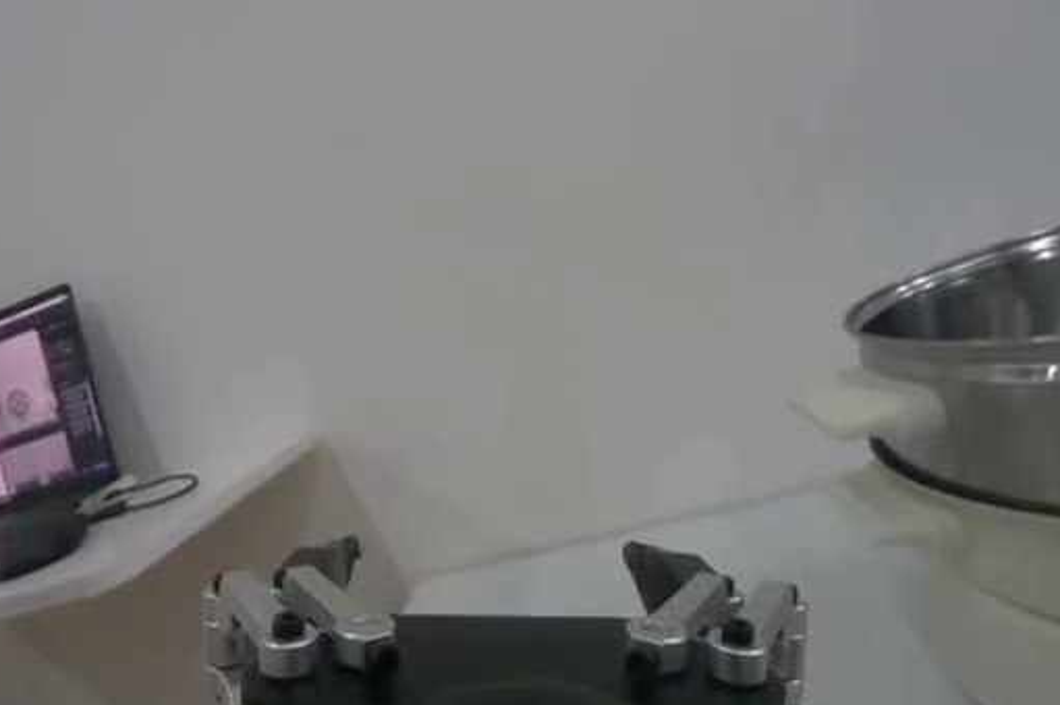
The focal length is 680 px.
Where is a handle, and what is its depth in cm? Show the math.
Location: (863, 403)
Edge pixels: (793, 404), (940, 404)
Size in pixels = 940 - 793 = 147 px
Real size ≈ 7.1 cm
Depth = focal length * real size / size in pixels = 680 * 7.1 / 147 = 32.8 cm
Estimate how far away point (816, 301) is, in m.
0.657
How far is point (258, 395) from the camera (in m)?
0.819
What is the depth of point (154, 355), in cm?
84.5
